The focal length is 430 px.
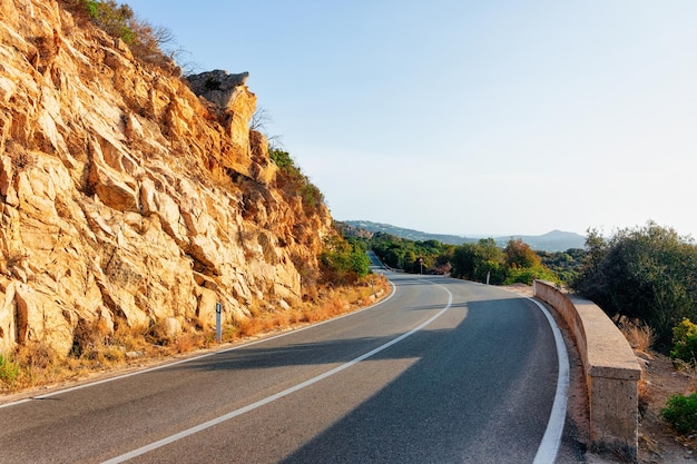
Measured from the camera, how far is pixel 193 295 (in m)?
12.1

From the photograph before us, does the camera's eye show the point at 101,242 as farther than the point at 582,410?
Yes

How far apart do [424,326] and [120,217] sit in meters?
8.93

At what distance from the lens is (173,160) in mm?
14867

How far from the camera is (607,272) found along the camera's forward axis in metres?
12.8

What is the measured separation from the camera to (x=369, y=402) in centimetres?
589

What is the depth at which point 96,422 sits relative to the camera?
5.25 m

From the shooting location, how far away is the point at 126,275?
1038cm

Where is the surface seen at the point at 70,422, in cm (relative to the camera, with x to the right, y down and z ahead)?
(-341, 234, 526)

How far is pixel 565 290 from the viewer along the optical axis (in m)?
16.0

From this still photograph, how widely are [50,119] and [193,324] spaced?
621 cm

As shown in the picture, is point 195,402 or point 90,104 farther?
point 90,104

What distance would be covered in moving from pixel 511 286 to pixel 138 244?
2861 centimetres

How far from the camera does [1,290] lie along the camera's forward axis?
7.59m

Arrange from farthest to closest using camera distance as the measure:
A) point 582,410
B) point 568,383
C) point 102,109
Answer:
point 102,109 → point 568,383 → point 582,410

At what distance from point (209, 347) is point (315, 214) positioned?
1619cm

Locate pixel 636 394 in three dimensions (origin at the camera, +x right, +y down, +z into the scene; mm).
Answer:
(3044, 1719, 4531)

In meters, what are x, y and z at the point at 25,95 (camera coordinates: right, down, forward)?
(-7.46, -3.16, 9.88)

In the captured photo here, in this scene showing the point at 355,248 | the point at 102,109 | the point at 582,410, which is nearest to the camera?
the point at 582,410

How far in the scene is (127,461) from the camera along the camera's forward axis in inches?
165

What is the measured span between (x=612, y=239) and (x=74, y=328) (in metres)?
14.8

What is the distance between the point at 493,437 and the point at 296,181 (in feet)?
71.0

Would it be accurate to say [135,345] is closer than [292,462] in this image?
No
